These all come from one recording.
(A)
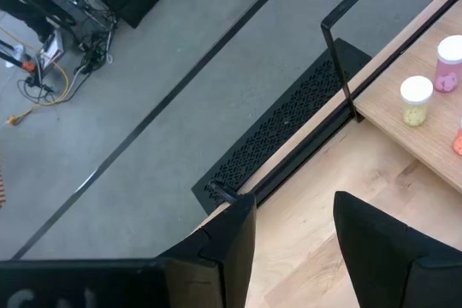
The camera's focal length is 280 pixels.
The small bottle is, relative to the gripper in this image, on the right.
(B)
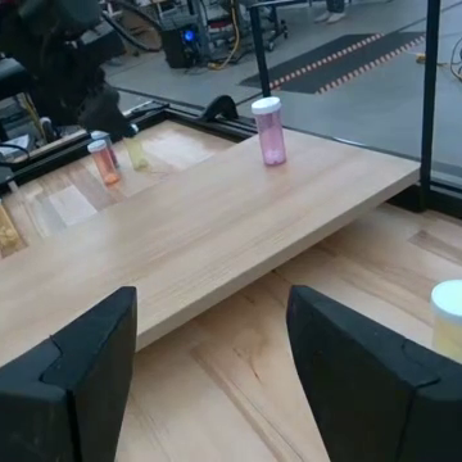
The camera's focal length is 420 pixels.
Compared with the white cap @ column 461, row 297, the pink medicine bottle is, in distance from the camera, farther.
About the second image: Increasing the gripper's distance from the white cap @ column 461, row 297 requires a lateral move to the left.
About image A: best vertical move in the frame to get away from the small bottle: down
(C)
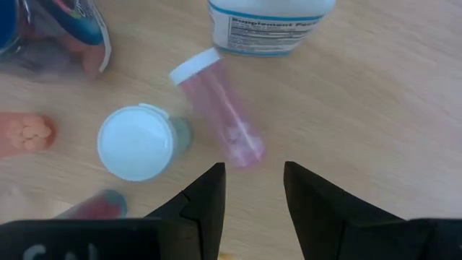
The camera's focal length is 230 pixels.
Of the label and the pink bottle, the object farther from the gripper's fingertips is the label.
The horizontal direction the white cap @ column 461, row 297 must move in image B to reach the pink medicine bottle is left.
